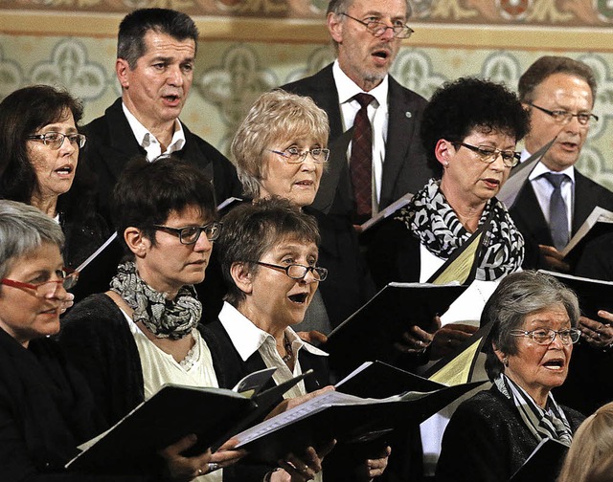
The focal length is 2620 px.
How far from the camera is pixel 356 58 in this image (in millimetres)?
10000

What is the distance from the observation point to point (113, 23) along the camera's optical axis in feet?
37.6

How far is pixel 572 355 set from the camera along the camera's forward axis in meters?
8.95

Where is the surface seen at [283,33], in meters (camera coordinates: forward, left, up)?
(11.60, 0.10, 0.92)

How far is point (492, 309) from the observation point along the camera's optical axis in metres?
8.14

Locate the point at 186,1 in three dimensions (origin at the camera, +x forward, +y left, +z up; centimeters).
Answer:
(1149, 53, 105)

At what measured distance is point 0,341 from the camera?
5.43 m

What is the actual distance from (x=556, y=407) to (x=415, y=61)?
12.7 feet

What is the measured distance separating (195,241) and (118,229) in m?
0.22

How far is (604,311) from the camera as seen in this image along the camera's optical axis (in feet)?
28.1

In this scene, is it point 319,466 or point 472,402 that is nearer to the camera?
point 319,466

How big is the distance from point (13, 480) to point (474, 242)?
2.69 metres

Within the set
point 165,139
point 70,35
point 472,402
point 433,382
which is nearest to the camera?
point 433,382

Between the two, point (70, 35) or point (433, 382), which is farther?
point (70, 35)

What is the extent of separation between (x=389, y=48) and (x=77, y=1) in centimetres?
196

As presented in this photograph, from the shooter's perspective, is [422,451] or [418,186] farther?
[418,186]

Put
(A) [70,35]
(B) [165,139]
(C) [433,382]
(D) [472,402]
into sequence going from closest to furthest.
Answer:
(C) [433,382] < (D) [472,402] < (B) [165,139] < (A) [70,35]

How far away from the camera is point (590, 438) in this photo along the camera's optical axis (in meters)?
5.37

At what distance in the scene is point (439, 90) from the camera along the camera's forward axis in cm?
918

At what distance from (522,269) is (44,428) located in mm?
3802

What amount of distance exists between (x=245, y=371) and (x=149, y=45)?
267cm

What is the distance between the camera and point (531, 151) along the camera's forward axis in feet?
35.3

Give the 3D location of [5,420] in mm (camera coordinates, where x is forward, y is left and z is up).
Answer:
(5277, 606, -361)
